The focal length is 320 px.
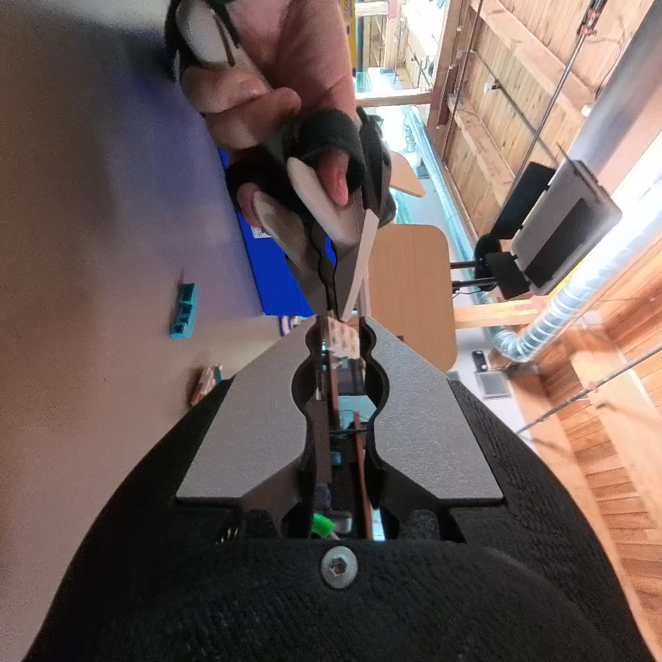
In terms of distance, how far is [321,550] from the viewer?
50 mm

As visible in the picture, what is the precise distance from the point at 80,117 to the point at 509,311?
363.8cm

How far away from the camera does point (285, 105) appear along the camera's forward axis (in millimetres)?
163

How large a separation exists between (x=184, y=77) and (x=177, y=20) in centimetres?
2.0

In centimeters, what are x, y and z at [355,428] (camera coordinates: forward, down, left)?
(180.4, 57.5, -14.6)

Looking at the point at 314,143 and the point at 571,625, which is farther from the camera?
the point at 314,143

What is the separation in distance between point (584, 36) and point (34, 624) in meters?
4.127

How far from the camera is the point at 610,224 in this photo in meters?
0.644

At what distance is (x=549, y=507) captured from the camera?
59 millimetres

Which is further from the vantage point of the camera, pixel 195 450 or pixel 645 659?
pixel 195 450

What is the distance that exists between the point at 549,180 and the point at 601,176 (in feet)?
6.620

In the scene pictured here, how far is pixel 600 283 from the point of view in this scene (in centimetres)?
220.6

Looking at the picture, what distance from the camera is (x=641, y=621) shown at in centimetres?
269.0

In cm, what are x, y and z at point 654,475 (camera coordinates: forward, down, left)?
(231.5, 113.7, -252.5)

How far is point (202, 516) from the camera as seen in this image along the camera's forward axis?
60 mm

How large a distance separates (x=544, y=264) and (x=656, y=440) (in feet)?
9.406

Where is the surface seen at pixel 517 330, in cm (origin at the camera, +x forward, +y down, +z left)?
(354.8, 1.3, -214.4)

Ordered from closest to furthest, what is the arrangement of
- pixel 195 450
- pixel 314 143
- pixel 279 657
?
pixel 279 657, pixel 195 450, pixel 314 143

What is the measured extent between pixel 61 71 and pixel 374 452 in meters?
0.180

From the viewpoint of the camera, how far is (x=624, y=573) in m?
2.905

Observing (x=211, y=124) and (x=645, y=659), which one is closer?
(x=645, y=659)

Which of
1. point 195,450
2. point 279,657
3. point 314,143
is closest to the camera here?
point 279,657

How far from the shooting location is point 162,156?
0.202m
